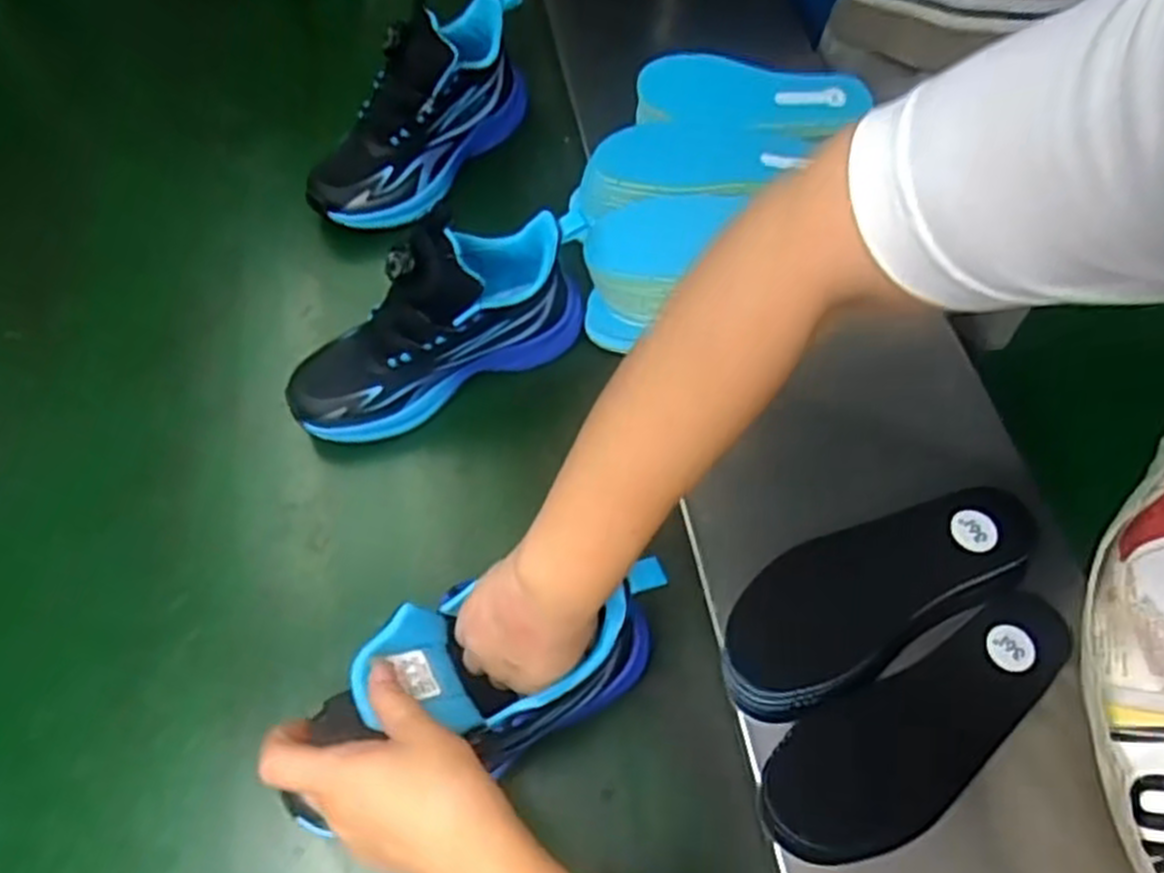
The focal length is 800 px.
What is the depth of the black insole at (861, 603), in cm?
48.3
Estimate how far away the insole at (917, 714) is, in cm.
45.8
